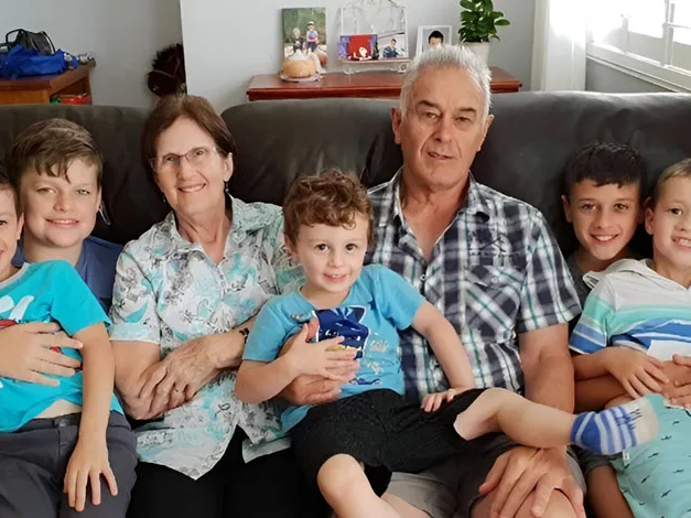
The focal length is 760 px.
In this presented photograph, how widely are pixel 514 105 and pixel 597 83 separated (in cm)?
192

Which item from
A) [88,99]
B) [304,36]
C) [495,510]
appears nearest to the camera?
[495,510]

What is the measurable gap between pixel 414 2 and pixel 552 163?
94.9 inches

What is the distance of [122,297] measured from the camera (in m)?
1.61

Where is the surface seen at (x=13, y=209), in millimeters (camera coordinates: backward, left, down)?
(-1505, 669, -99)

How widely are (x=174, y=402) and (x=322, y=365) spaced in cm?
35

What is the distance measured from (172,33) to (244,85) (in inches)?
46.6

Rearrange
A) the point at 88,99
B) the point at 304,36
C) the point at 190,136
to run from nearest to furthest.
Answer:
the point at 190,136
the point at 304,36
the point at 88,99

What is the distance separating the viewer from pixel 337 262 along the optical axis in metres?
1.48

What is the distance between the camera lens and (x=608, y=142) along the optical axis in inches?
72.6

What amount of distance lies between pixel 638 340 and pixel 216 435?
92 centimetres

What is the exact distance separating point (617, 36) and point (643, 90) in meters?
0.48

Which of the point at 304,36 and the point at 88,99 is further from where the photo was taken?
the point at 88,99

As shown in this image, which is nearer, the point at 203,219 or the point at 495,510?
the point at 495,510

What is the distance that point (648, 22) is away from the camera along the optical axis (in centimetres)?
308

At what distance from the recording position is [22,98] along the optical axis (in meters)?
4.05

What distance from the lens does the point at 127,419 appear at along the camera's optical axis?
1.59 m

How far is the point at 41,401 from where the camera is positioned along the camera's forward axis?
1.45 meters

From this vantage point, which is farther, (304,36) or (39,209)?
(304,36)

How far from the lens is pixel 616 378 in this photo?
5.21ft

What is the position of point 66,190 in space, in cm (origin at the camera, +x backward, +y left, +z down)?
(-161, 60, -15)

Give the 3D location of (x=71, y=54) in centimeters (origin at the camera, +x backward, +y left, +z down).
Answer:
(-483, 177, -132)

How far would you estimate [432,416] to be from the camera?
1.49 m
